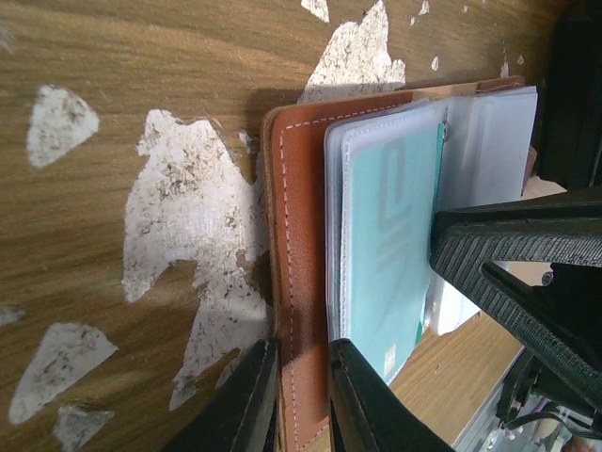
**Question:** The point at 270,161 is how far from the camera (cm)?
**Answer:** 7.5 centimetres.

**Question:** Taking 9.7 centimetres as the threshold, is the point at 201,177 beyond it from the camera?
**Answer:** No.

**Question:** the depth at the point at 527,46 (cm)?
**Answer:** 17.6 centimetres.

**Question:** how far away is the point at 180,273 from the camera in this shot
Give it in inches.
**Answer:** 2.8 inches.

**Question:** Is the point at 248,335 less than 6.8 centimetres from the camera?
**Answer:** No.

